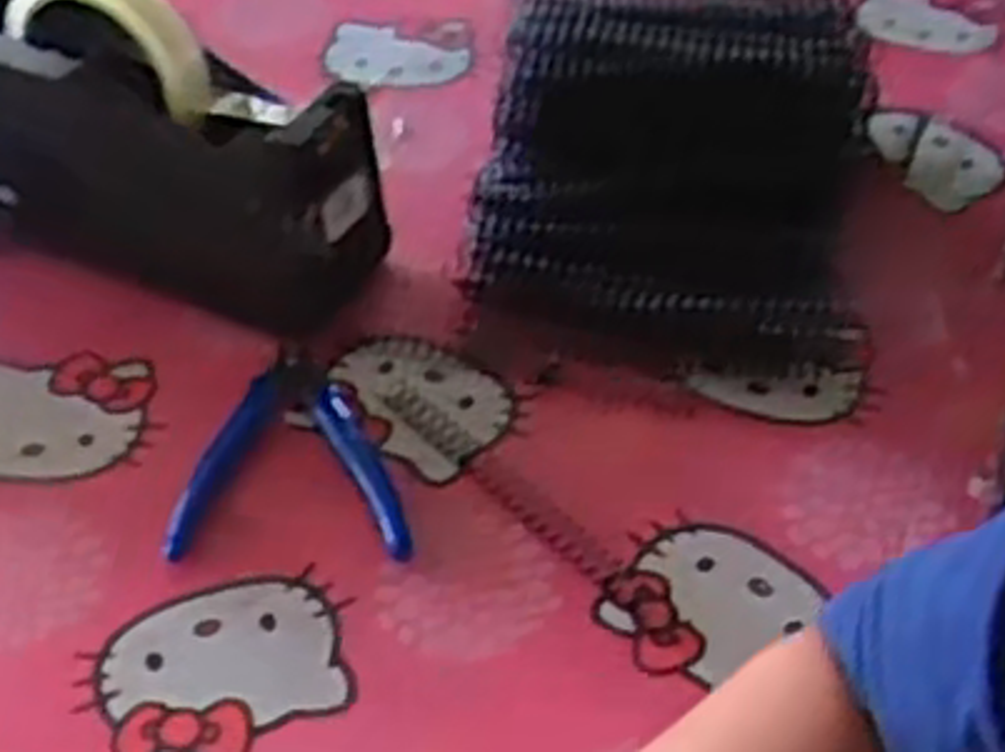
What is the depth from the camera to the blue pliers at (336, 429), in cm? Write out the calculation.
Opposite edges: (165, 539), (413, 539)
Physical span parallel to the image plane ≈ 9.4 cm
Span in pixels = 413 − 165 = 248 px
Focal length ≈ 1610 px
Distance = focal length × physical span ÷ span in pixels = 1610 × 9.4 ÷ 248 = 61.0 cm
